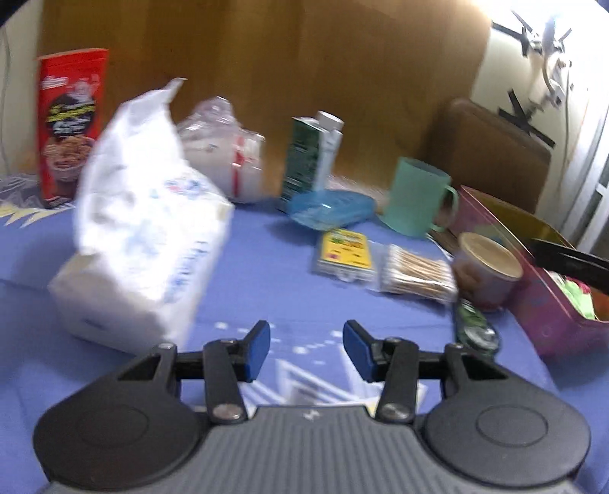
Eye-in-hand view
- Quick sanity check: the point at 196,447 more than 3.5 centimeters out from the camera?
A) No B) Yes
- B)
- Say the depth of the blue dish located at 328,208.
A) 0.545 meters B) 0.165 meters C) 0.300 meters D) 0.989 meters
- C)
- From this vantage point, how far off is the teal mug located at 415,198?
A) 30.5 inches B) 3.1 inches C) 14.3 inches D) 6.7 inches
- C)
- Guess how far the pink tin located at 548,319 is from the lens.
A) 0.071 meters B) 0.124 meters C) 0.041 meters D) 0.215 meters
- D)
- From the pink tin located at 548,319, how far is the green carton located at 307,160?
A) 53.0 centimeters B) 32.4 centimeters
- B)
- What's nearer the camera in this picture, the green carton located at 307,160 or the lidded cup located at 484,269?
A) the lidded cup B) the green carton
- A)
